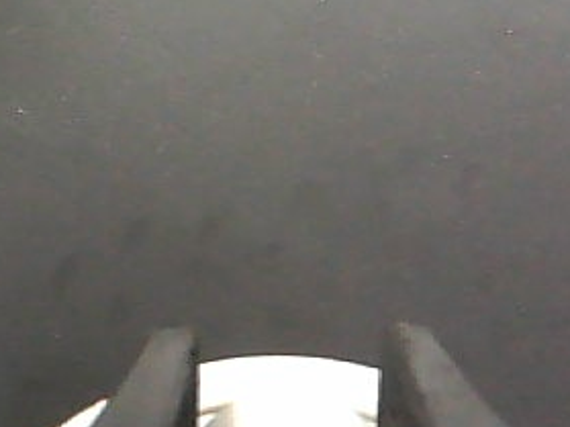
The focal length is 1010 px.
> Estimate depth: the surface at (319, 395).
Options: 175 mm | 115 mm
115 mm
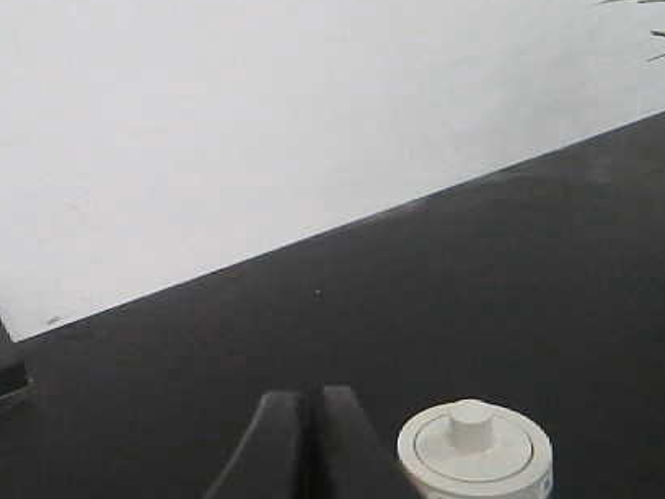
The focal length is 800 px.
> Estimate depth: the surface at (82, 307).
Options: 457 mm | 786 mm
786 mm
